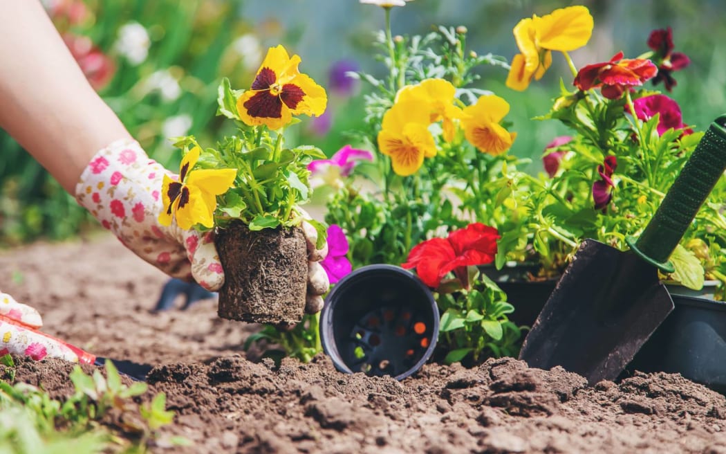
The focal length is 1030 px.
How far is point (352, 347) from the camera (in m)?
0.78
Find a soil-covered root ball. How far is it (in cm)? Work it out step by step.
Location: (263, 275)
Edges: (243, 223), (275, 324)
Size in the image = sqrt((275 - 243)^2 + (324 - 223)^2) = 106 px
Actual size: about 7.1 cm
Distance from the camera = focal length * actual size / size in the image = 1030 * 7.1 / 106 = 69.0 cm
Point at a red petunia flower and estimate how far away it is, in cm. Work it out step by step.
Location: (453, 253)
Edges: (404, 267), (499, 237)
Size in the image = sqrt((499 - 404)^2 + (267 - 237)^2) = 100 px
Actual size: about 7.4 cm
Distance from the camera = focal length * actual size / size in the image = 1030 * 7.4 / 100 = 76.2 cm
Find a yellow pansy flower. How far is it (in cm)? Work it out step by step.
Location: (280, 92)
Edges: (237, 111), (312, 79)
Size in the image = sqrt((312 - 237)^2 + (111 - 79)^2) = 82 px
Actual size: about 5.4 cm
Distance from the camera = focal length * actual size / size in the image = 1030 * 5.4 / 82 = 67.8 cm
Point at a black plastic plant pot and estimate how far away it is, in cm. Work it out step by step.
Location: (379, 322)
Edges: (319, 327), (438, 318)
Size in the image = sqrt((438 - 319)^2 + (327 - 318)^2) = 119 px
Actual size: about 9.0 cm
Distance from the camera = focal length * actual size / size in the image = 1030 * 9.0 / 119 = 77.9 cm
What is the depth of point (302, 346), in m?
0.81
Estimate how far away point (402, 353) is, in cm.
77.5
